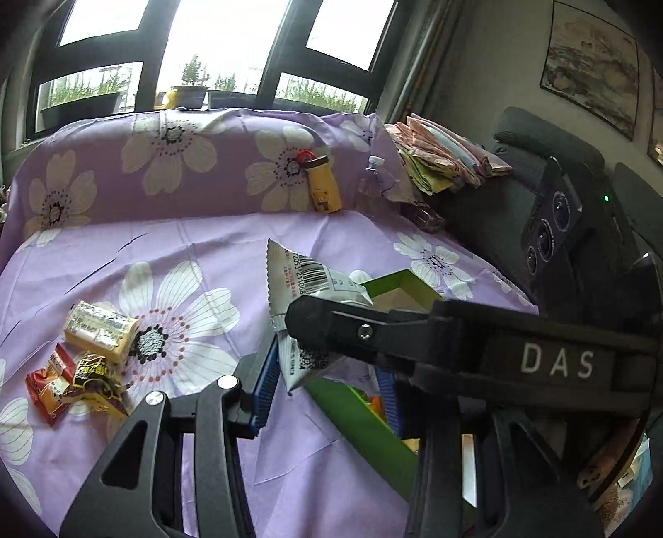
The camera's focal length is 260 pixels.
From the viewpoint of this photo, pixel 479,108 is 38.7in away.
From the viewpoint of this photo, pixel 246,225 is 18.0in away.
The depth at pixel 396,133 is 30.4in.
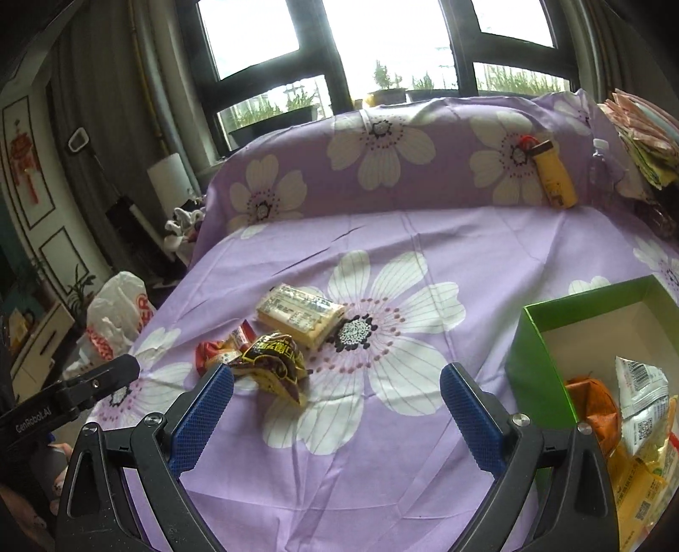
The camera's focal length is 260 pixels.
From the viewpoint of this photo, pixel 196,121 is 36.6in away.
From the viewpoint of this photo, pixel 464,270 is 11.7in away.
The depth at pixel 321,265 is 14.0in.
